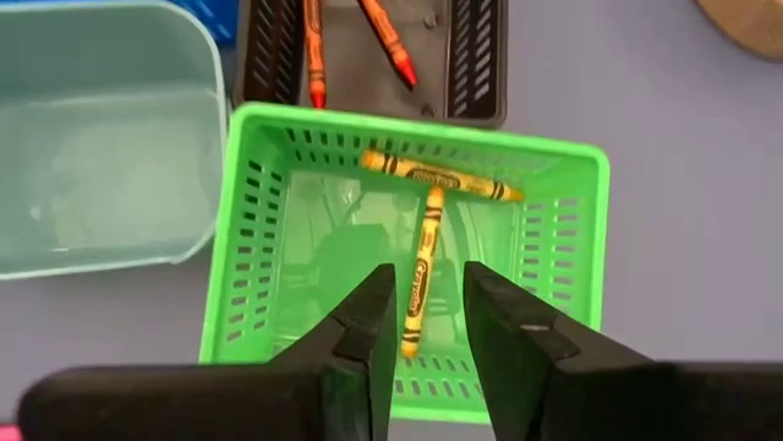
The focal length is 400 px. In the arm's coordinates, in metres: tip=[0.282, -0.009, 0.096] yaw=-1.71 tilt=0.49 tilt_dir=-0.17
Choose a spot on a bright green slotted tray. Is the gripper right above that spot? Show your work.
Bright green slotted tray: at (575, 245)
Going straight down, the gripper lands at: (407, 279)
Offset right in the image ≈ 0.072 m
Offset up in the image ≈ 0.015 m
Image right, in the arm's axes = (cos(yaw), sin(yaw)) = (cos(-1.71), sin(-1.71)) = (-0.139, -0.990)
Image up, in the arm's axes = (-sin(yaw), cos(yaw)) = (0.990, -0.139)
Move = offset right × image right + offset up × image up = 0.072 × (-0.139, -0.990) + 0.015 × (0.990, -0.139) = (0.005, -0.073) m
Target = tip + move = (0.282, -0.009) + (0.005, -0.073) = (0.287, -0.082) m
Distance to move = √(0.005² + (-0.073)²) = 0.073 m
Lined up (within 0.02 m)? 0.073 ≥ 0.02, so no
